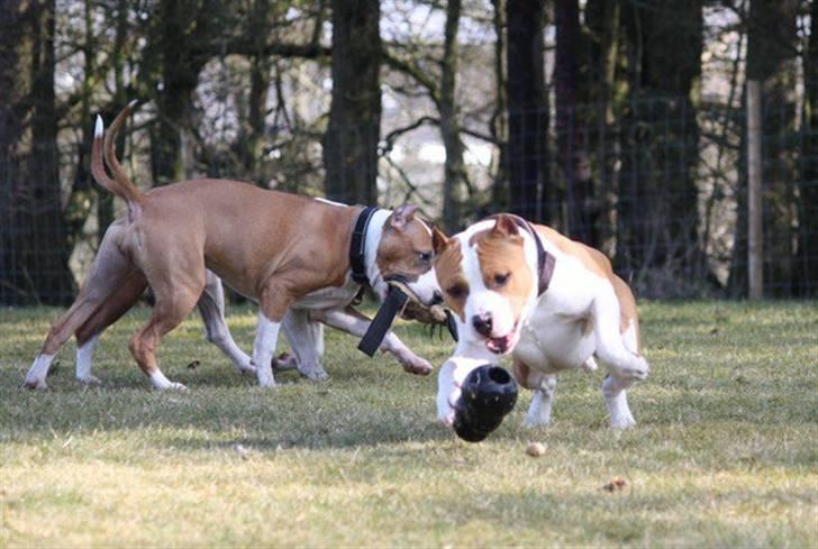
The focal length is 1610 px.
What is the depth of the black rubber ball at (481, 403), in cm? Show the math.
Edges: (482, 364), (482, 440)
Actual size ~ 25.4 cm
Size in pixels = 440 - 364 = 76 px
Distance = focal length * actual size / size in pixels = 1610 * 25.4 / 76 = 538.1 cm
